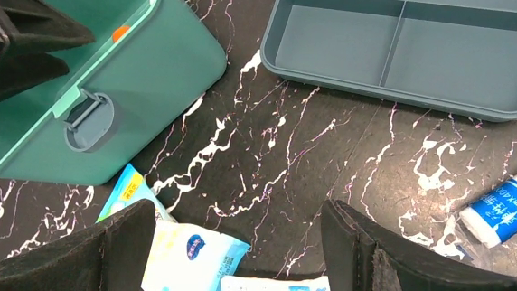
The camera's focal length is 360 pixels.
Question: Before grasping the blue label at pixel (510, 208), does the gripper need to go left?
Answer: no

